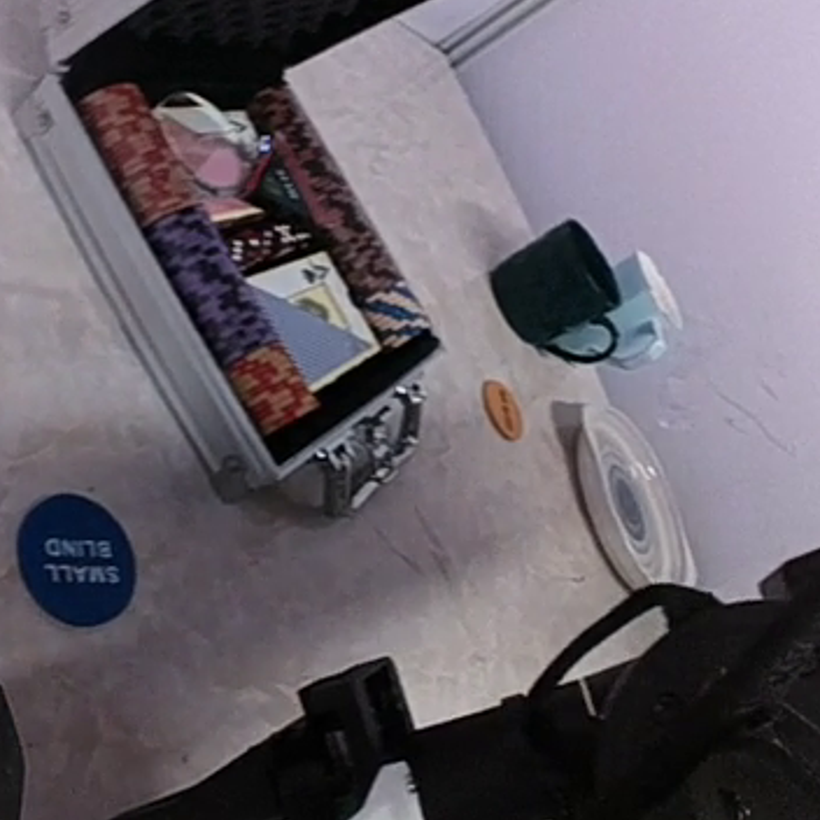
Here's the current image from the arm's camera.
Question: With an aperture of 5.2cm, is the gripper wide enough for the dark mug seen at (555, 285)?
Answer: No

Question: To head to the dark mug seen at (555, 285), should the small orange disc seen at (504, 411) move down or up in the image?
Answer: Up

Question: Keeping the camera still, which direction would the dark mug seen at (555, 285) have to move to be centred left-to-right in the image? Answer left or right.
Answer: Left

